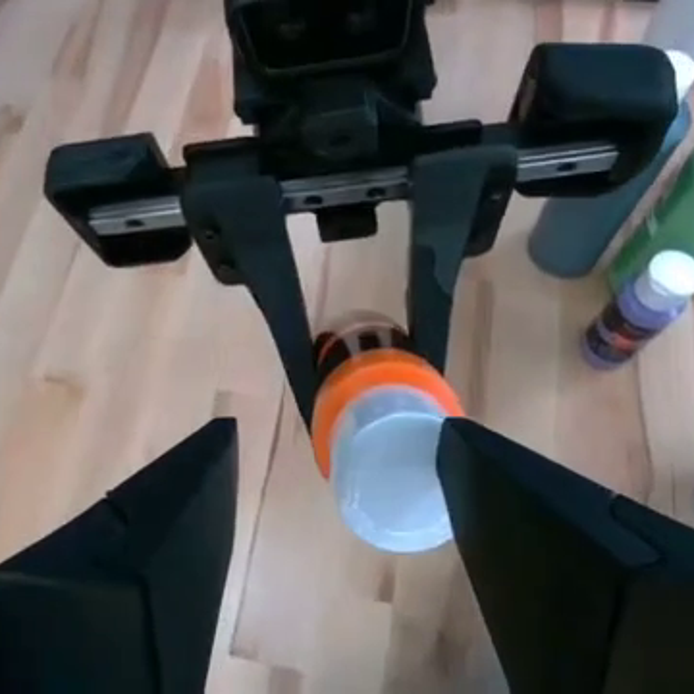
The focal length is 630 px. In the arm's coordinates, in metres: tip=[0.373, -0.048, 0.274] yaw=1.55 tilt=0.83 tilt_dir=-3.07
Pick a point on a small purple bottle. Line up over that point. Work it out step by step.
Small purple bottle: pixel (648, 307)
Going straight down, the gripper lands at: (355, 451)
Gap right in the image ≈ 0.162 m
Gap up in the image ≈ 0.136 m
Image right, in the arm's axes = (cos(yaw), sin(yaw)) = (cos(1.55), sin(1.55)) = (0.021, 1.000)
Image up, in the arm's axes = (-sin(yaw), cos(yaw)) = (-1.000, 0.021)
Move = gap right * image right + gap up * image up = 0.162 * (0.021, 1.000) + 0.136 * (-1.000, 0.021) = (-0.133, 0.165) m
Target = tip + move = (0.373, -0.048) + (-0.133, 0.165) = (0.240, 0.117) m
Length of the move = sqrt((-0.133)^2 + 0.165^2) = 0.212 m
Lined up already (within 0.02 m)? 0.212 >= 0.02, so no
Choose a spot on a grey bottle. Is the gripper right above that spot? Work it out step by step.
Grey bottle: pixel (579, 222)
Going straight down, the gripper lands at: (355, 451)
Gap right in the image ≈ 0.145 m
Gap up in the image ≈ 0.208 m
Image right, in the arm's axes = (cos(yaw), sin(yaw)) = (cos(1.55), sin(1.55)) = (0.021, 1.000)
Image up, in the arm's axes = (-sin(yaw), cos(yaw)) = (-1.000, 0.021)
Move = gap right * image right + gap up * image up = 0.145 * (0.021, 1.000) + 0.208 * (-1.000, 0.021) = (-0.205, 0.149) m
Target = tip + move = (0.373, -0.048) + (-0.205, 0.149) = (0.168, 0.101) m
Length of the move = sqrt((-0.205)^2 + 0.149^2) = 0.253 m
Lined up (within 0.02 m)? 0.253 >= 0.02, so no
